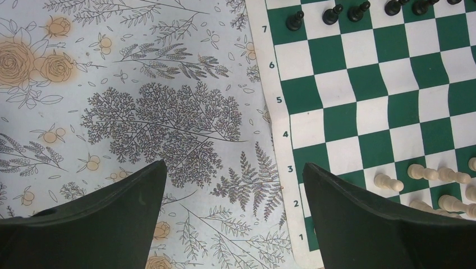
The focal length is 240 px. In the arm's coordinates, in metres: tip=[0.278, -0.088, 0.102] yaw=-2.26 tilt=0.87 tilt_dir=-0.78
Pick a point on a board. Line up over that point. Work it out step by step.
Board: pixel (369, 79)
Going straight down, the gripper lands at: (226, 154)
Error right in the image ≈ 0.153 m
Error up in the image ≈ 0.079 m
Image right, in the arm's axes = (cos(yaw), sin(yaw)) = (cos(-2.26), sin(-2.26)) = (-0.636, -0.772)
Image up, in the arm's axes = (-sin(yaw), cos(yaw)) = (0.772, -0.636)
Move = error right × image right + error up × image up = 0.153 × (-0.636, -0.772) + 0.079 × (0.772, -0.636) = (-0.036, -0.168) m
Goal = tip + move = (0.278, -0.088) + (-0.036, -0.168) = (0.242, -0.256) m
Distance to move = √((-0.036)² + (-0.168)²) = 0.172 m
Already lined up (within 0.02 m)? 0.172 ≥ 0.02, so no
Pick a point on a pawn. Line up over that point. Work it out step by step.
Pawn: pixel (331, 13)
Going straight down, the gripper lands at: (226, 154)
Error right in the image ≈ 0.106 m
Error up in the image ≈ 0.144 m
Image right, in the arm's axes = (cos(yaw), sin(yaw)) = (cos(-2.26), sin(-2.26)) = (-0.636, -0.772)
Image up, in the arm's axes = (-sin(yaw), cos(yaw)) = (0.772, -0.636)
Move = error right × image right + error up × image up = 0.106 × (-0.636, -0.772) + 0.144 × (0.772, -0.636) = (0.044, -0.173) m
Goal = tip + move = (0.278, -0.088) + (0.044, -0.173) = (0.322, -0.261) m
Distance to move = √(0.044² + (-0.173)²) = 0.179 m
Already lined up (within 0.02 m)? 0.179 ≥ 0.02, so no
